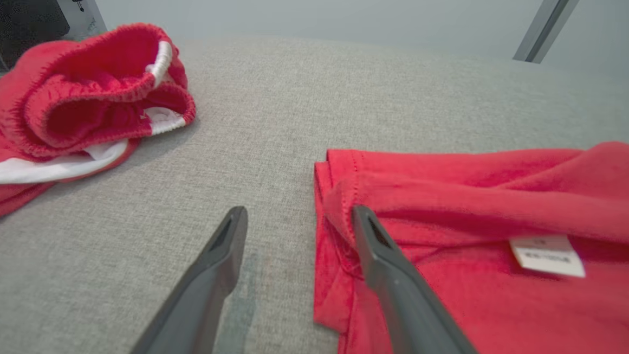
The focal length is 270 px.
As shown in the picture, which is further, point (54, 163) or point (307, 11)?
point (307, 11)

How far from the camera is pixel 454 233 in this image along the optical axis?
0.391 ft

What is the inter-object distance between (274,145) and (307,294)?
3.87 inches

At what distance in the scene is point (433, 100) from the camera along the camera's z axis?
0.217 m

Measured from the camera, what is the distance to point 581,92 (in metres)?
0.249

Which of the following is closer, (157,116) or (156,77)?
(156,77)

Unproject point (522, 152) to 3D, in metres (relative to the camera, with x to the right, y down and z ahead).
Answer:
(0.114, -0.013, 0.146)

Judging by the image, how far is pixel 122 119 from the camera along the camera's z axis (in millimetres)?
162

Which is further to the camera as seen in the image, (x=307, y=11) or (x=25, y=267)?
(x=307, y=11)

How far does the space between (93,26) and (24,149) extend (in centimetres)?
165.9

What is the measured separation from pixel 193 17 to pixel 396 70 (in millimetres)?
568

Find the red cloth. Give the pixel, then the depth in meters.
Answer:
(501,313), 0.104 meters

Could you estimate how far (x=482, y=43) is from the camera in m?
0.566

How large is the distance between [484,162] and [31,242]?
24.3cm

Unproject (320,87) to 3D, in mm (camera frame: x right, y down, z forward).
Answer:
(5, -77, 231)

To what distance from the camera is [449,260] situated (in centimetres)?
11.9

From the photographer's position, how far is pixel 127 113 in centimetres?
16.5

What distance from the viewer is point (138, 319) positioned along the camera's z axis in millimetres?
101
